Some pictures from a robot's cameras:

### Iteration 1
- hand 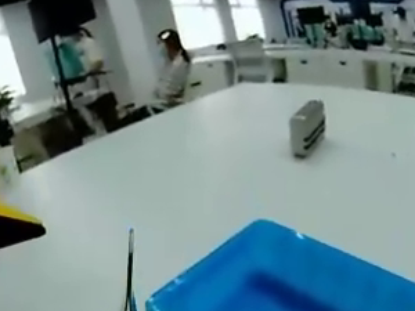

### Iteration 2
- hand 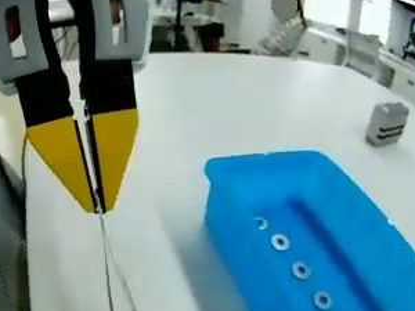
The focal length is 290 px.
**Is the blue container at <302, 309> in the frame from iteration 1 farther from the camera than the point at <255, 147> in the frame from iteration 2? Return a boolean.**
False

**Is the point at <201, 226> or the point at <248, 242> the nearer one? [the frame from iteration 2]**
The point at <248, 242>.

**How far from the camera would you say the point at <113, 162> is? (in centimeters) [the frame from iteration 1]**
55.8cm.

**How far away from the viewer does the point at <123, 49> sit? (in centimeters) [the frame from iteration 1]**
421.5cm.

